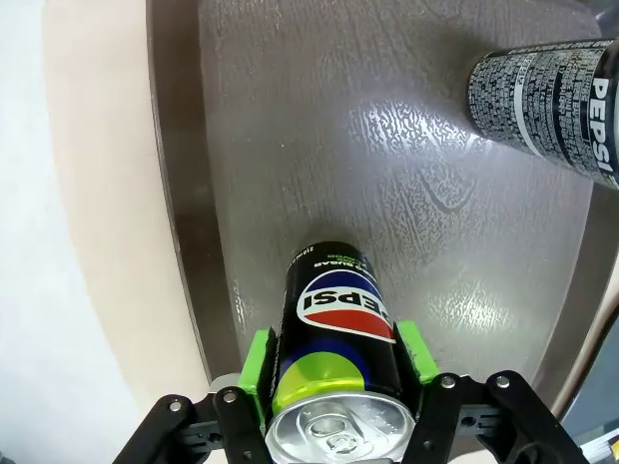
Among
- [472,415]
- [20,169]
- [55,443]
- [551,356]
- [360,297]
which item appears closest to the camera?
[472,415]

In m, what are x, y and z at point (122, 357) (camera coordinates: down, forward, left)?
(0.102, 0.254, 0.151)

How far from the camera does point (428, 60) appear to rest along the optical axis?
6.59 inches

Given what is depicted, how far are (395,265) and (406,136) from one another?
0.256 ft

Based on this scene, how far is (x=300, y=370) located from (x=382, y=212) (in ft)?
0.379

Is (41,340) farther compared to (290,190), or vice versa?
(41,340)

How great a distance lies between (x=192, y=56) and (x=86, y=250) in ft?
0.484

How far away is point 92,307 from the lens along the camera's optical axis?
0.772 feet

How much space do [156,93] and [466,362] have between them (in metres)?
0.273

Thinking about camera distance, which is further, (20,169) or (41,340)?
(41,340)

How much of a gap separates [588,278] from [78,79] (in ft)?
1.212

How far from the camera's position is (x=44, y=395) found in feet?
0.957

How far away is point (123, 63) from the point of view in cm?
16.8

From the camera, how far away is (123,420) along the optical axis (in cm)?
29.4

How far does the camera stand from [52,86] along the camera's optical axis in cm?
17.0

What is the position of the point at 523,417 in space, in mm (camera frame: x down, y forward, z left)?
(50, 77, -58)

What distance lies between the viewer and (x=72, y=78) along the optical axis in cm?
17.0

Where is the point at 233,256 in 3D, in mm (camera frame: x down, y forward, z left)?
(15, 213, 46)

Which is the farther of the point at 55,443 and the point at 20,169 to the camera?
the point at 55,443

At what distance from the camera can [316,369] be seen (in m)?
0.107

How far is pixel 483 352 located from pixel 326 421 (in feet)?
0.642

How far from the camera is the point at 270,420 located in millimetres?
103

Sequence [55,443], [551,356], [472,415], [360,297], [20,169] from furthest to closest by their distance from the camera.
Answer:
1. [55,443]
2. [551,356]
3. [20,169]
4. [360,297]
5. [472,415]
